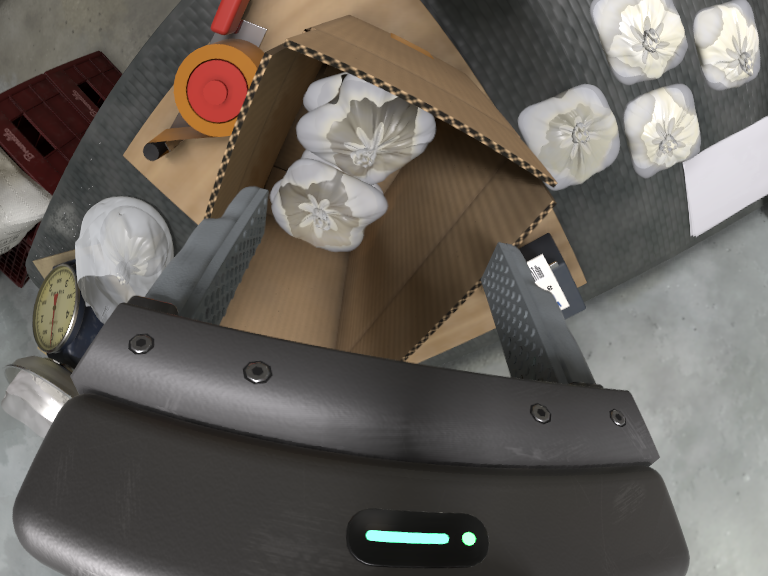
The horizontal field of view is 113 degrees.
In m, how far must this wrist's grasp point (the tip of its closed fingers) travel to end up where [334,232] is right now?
0.309

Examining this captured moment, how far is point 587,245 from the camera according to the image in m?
0.557

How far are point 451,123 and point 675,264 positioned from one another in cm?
63.9

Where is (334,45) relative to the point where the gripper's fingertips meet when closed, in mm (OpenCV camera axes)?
(-23, -97, 12)

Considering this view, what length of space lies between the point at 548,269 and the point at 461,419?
471mm

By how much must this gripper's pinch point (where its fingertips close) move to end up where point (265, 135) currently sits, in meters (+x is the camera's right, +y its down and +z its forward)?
(-0.083, -0.087, 0.102)

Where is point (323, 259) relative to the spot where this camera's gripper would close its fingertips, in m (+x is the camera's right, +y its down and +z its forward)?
(-0.078, -0.017, 0.356)

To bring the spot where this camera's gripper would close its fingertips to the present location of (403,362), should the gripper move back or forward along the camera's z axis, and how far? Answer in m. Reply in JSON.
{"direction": "back", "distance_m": 0.083}

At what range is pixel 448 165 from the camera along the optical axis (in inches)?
12.87

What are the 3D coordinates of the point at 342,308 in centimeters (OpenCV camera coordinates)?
(-4.8, 2.4, 45.5)

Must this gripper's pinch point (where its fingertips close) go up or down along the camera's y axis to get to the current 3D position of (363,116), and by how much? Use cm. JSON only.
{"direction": "up", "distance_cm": 14.6}

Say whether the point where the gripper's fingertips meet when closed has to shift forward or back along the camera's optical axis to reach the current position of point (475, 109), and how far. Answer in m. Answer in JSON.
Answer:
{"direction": "forward", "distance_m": 0.061}

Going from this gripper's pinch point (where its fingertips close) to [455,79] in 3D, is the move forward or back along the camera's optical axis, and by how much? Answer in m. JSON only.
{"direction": "forward", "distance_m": 0.135}

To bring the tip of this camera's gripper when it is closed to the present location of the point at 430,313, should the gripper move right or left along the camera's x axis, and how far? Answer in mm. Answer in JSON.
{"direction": "right", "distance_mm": 30}

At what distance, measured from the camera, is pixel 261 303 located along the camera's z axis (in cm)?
40.8

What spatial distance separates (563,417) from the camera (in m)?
0.066

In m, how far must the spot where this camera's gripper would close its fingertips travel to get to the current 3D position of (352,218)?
0.291

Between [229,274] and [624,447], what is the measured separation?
0.107 m

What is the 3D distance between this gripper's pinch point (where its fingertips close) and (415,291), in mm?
137

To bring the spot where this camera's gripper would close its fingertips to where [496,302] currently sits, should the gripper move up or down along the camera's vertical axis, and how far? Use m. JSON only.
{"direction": "down", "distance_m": 0.026}
